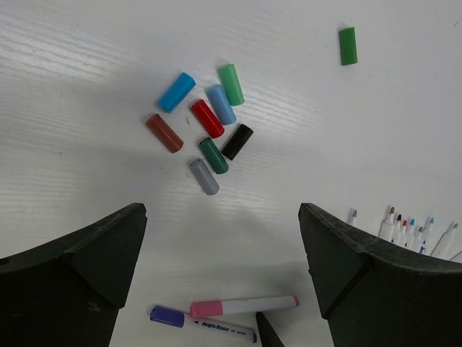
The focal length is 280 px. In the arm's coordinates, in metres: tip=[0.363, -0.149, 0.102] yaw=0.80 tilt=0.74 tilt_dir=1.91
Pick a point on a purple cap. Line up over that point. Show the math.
Purple cap: at (162, 314)
Where the gripper would land: (185, 173)
Offset right in the image ≈ -0.027 m
Offset up in the image ≈ -0.126 m
Image right, in the arm's axes = (cos(yaw), sin(yaw)) = (cos(0.80), sin(0.80)) = (0.697, 0.717)
Image up, in the arm's axes = (-sin(yaw), cos(yaw)) = (-0.717, 0.697)
Move = offset right × image right + offset up × image up = -0.027 × (0.697, 0.717) + (-0.126) × (-0.717, 0.697) = (0.072, -0.107) m
New position = tip + move = (0.363, -0.149) + (0.072, -0.107) = (0.435, -0.256) m
Distance to move = √(0.072² + (-0.107)²) = 0.129 m
Lined up to begin with (within 0.02 m)? 0.129 ≥ 0.02, so no
